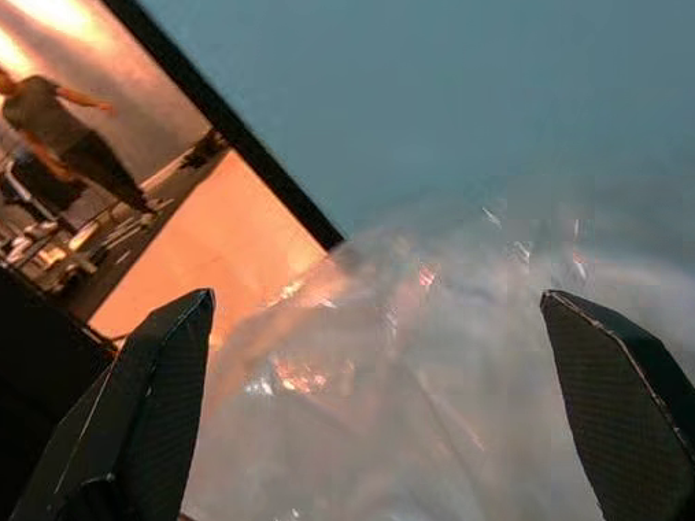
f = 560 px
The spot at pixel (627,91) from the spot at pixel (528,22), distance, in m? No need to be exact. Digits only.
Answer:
0.07
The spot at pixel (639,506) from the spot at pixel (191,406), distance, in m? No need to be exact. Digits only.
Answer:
0.07
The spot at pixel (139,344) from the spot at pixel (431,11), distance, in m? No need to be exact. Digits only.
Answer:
0.29
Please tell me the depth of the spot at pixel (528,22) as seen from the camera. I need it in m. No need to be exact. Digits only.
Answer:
0.31
